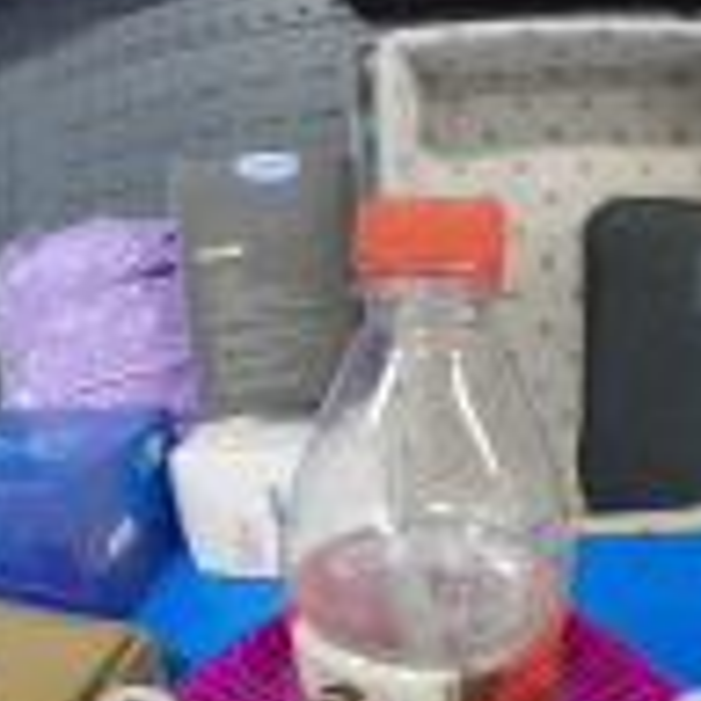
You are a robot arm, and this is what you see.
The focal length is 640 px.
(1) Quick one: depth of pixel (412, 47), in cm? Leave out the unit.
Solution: 37.6
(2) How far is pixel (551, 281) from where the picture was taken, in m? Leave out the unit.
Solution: 0.453
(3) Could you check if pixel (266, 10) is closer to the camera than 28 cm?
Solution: nope
